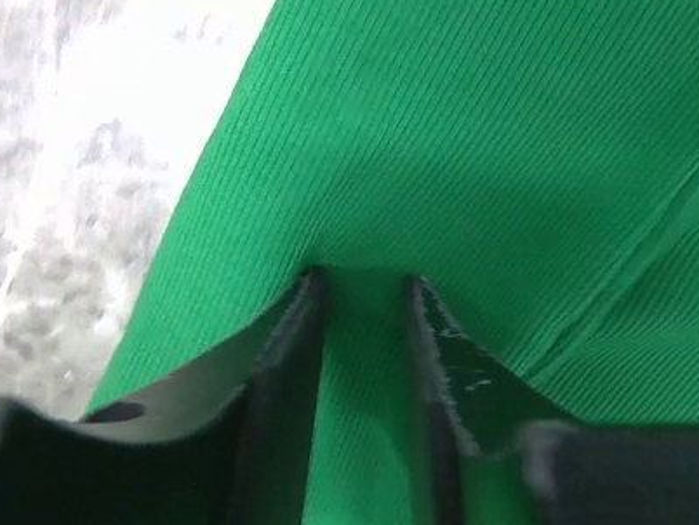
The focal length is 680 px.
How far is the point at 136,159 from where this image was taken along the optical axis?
0.483ft

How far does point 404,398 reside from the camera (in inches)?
6.14

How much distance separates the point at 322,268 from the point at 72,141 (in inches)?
2.38

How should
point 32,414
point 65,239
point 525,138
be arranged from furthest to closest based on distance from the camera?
point 65,239
point 525,138
point 32,414

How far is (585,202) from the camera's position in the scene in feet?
0.43

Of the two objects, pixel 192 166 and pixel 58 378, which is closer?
pixel 192 166

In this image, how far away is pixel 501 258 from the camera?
0.14 m

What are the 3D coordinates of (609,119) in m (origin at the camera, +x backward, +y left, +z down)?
(-0.124, -0.049, -0.027)

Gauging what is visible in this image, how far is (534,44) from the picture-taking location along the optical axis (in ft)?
0.39

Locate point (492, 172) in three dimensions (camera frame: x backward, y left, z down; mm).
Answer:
(-131, -28, -18)

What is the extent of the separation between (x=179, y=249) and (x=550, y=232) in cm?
7.6

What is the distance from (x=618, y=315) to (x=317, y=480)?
8.2 centimetres

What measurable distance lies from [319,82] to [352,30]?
0.039ft

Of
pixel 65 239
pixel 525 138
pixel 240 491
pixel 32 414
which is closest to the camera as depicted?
pixel 32 414

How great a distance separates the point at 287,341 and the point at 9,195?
8.6 centimetres

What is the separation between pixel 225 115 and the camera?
13.6 cm

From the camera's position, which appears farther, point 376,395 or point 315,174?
point 376,395

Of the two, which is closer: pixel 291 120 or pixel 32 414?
pixel 32 414

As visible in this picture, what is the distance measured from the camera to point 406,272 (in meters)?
0.14

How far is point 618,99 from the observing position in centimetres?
12.2

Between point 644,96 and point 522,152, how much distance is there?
2.4cm

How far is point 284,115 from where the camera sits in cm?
13.2

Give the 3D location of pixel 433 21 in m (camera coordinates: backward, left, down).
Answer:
(-0.122, -0.016, -0.045)
